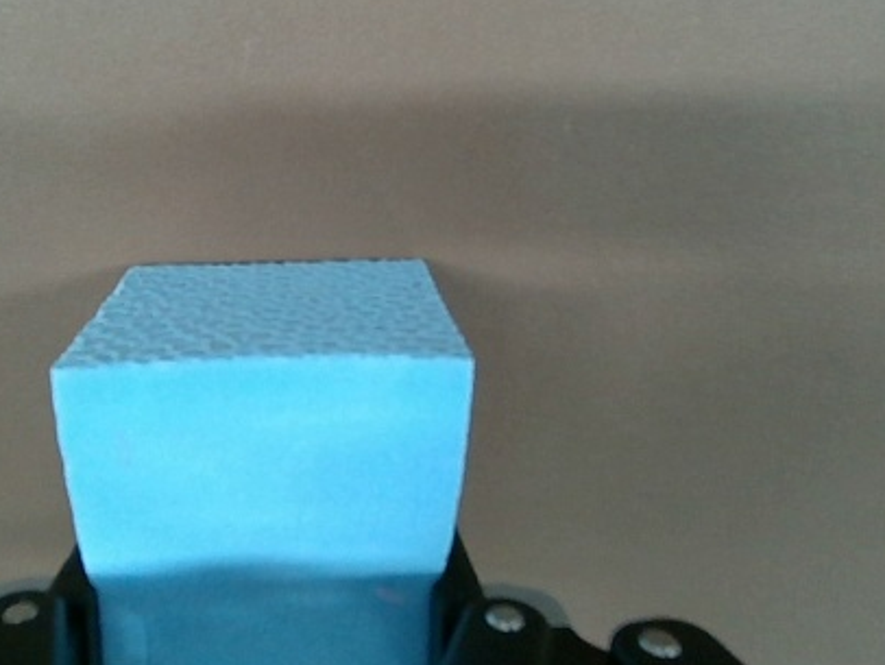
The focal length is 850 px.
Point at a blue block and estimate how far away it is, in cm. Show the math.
Location: (262, 417)
Endpoints: (72, 508), (459, 496)
Span in the image = √((459 - 72)² + (508 - 496)²) = 387 px
True span ≈ 5.6 cm
Depth = focal length × true span / span in the image = 850 × 5.6 / 387 = 12.3 cm
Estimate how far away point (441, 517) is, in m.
0.12
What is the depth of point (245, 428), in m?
0.12
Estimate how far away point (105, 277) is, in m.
0.17
